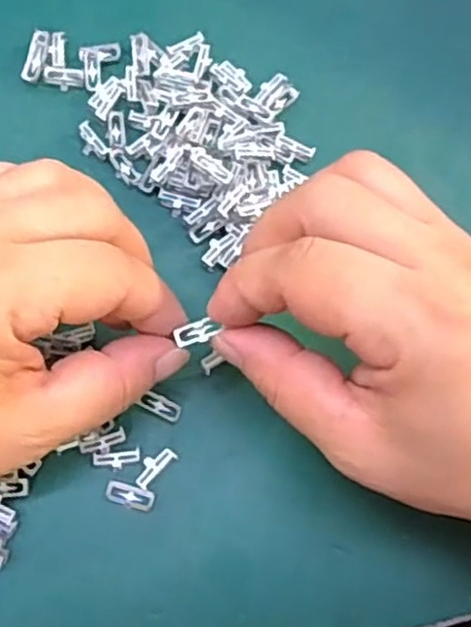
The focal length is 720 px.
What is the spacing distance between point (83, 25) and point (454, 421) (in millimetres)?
222

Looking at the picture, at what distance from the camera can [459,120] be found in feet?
0.993

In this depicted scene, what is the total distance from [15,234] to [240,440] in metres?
0.113

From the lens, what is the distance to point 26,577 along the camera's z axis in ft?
0.783

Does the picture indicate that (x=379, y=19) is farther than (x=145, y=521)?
Yes

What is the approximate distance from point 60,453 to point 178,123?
5.28 inches

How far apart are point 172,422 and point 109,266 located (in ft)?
0.262

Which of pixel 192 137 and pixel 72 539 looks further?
pixel 192 137

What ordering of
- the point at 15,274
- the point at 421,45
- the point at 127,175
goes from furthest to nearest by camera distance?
the point at 421,45, the point at 127,175, the point at 15,274

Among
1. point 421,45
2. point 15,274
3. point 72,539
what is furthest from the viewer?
point 421,45

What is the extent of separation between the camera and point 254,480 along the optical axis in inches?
10.02

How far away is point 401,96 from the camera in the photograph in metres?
0.302

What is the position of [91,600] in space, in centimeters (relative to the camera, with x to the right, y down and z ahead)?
(-4.9, 9.6, 23.9)

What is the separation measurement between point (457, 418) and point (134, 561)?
12.3 centimetres

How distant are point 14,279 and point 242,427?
11.0 cm

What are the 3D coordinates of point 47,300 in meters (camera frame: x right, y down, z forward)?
(-0.049, -0.003, 0.184)

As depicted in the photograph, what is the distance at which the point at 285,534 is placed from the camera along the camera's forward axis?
0.251 meters

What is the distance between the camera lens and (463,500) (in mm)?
198

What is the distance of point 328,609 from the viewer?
0.246 metres

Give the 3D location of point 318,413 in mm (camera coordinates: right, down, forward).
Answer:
(23, 29, 208)

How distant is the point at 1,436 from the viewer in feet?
0.629

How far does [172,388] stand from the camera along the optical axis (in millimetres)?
260
